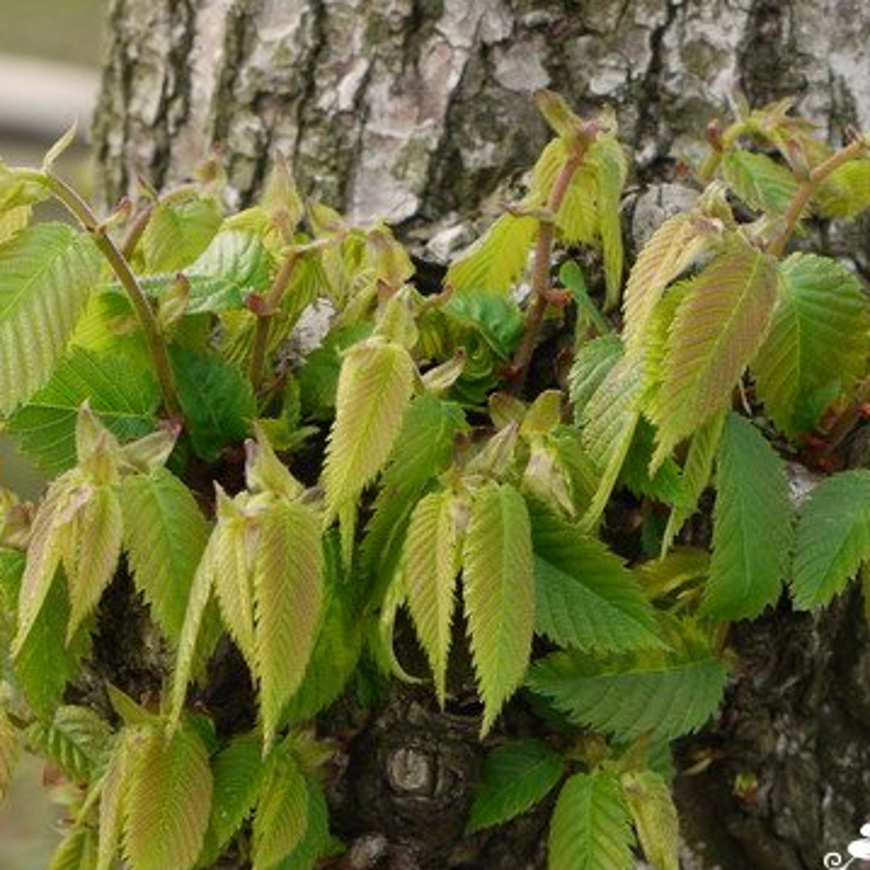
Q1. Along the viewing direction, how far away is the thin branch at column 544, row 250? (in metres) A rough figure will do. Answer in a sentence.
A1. The thin branch at column 544, row 250 appears at a camera distance of 0.57 m.

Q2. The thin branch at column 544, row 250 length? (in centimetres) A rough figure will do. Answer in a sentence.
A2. Based on the photo, the length of the thin branch at column 544, row 250 is estimated at 6 cm.

